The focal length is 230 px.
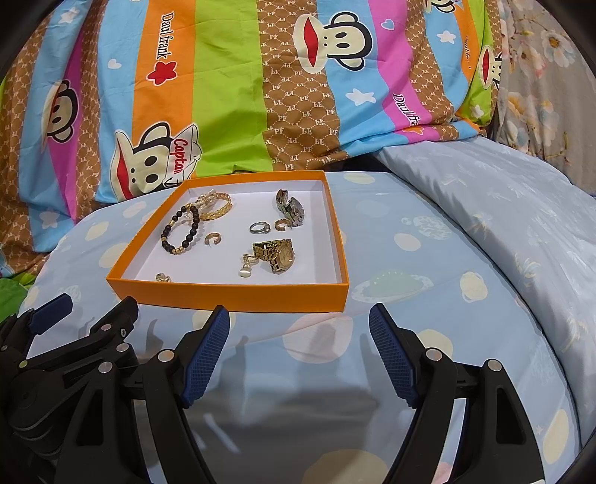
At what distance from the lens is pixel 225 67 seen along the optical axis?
0.349 meters

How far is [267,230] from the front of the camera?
24.7 centimetres

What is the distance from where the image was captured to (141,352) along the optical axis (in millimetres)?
136

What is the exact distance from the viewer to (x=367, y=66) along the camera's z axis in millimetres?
396

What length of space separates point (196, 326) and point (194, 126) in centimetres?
37.8

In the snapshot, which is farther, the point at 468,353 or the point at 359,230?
the point at 359,230

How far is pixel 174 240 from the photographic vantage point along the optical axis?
9.53 inches

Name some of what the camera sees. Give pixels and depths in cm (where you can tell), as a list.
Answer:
- orange tray (238, 295): 15.5 cm
- pale blue pillow (503, 193)
- silver watch (289, 207): 25.9 cm
- gold watch (278, 255): 19.8 cm
- gold bangle (218, 207)
- striped monkey-print quilt (242, 94): 36.3 cm

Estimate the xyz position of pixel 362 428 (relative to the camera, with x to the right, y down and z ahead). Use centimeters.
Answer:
(3.7, 10.3, 10.1)

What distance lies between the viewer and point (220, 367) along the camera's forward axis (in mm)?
134

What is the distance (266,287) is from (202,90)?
0.434 meters

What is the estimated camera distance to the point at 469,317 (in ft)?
0.487

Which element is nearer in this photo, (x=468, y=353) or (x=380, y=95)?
(x=468, y=353)

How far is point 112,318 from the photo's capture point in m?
0.097

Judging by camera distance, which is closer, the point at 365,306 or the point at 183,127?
the point at 365,306

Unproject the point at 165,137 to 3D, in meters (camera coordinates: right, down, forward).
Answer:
(-0.261, -0.220, 0.357)

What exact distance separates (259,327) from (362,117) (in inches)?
16.90

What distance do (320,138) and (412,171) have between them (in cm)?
17.4
